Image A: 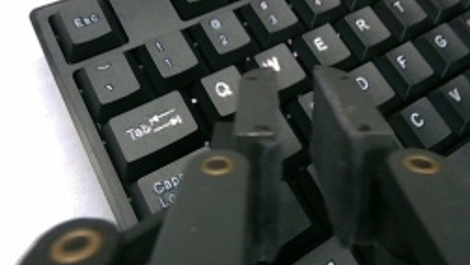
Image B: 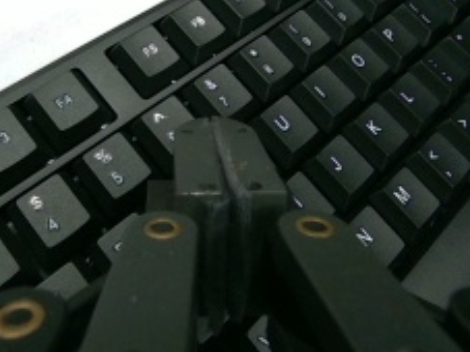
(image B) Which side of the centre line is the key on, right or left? Left
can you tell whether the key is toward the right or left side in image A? Left
